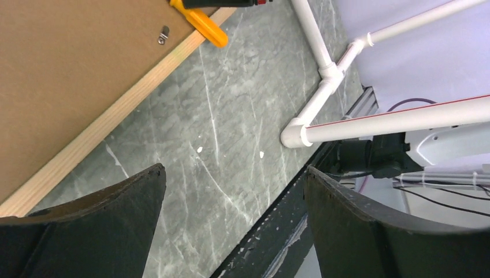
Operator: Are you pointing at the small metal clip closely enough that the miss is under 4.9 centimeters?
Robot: no
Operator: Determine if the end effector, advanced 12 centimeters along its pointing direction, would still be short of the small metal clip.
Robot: yes
